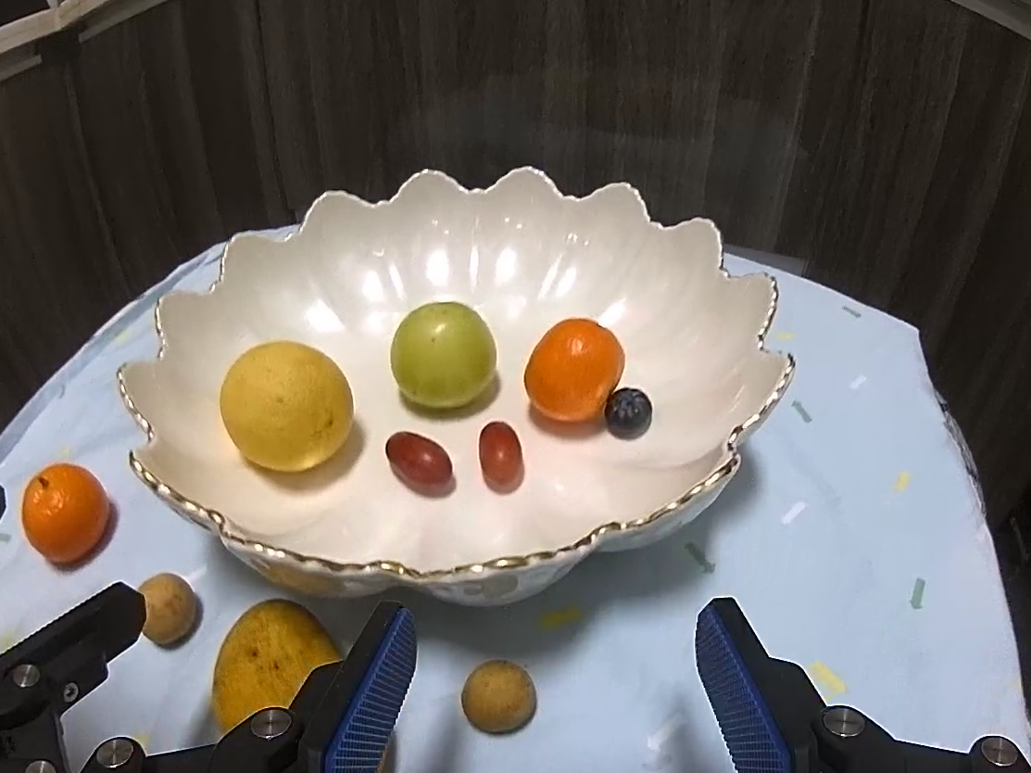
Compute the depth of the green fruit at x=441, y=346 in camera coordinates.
Approximately 9.2 in.
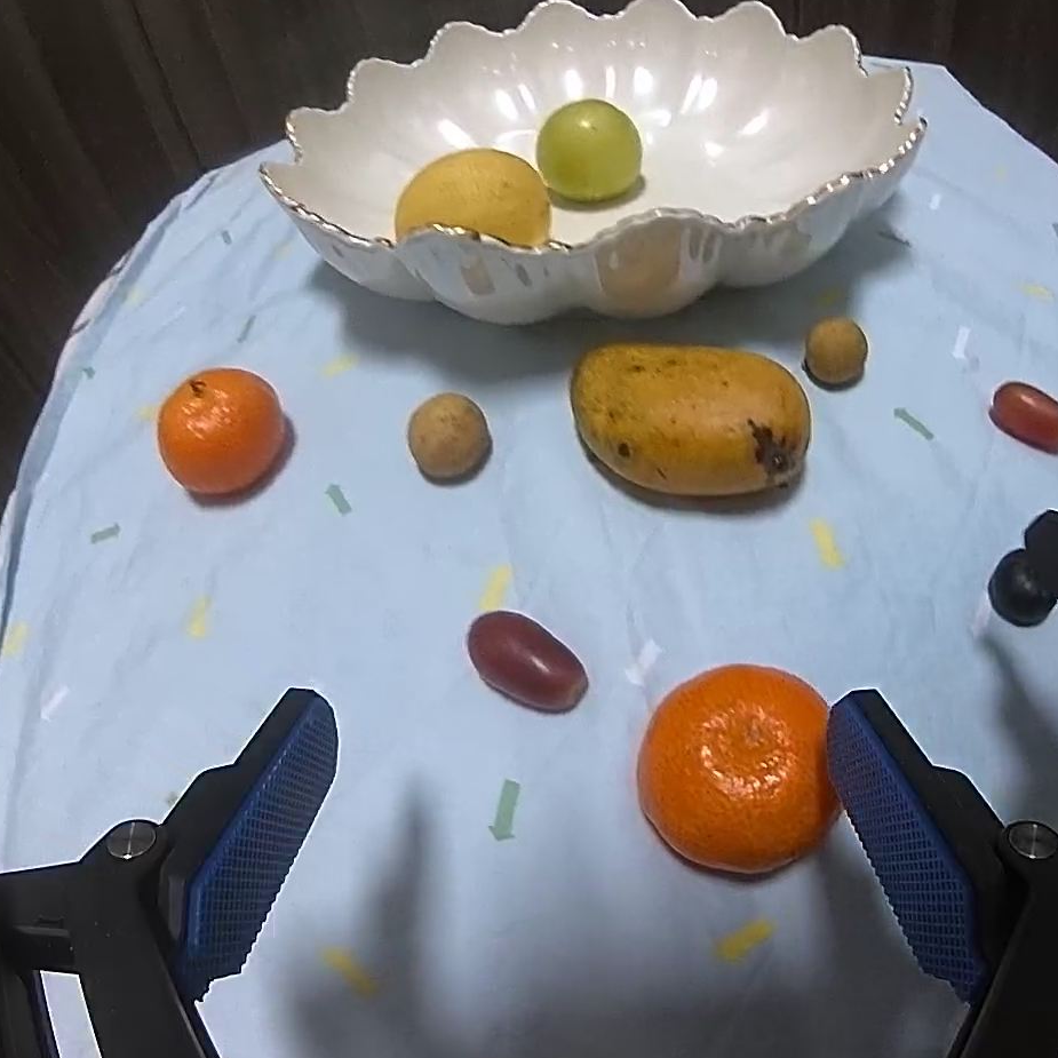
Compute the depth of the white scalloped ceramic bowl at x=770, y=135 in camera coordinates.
Approximately 12.4 in.
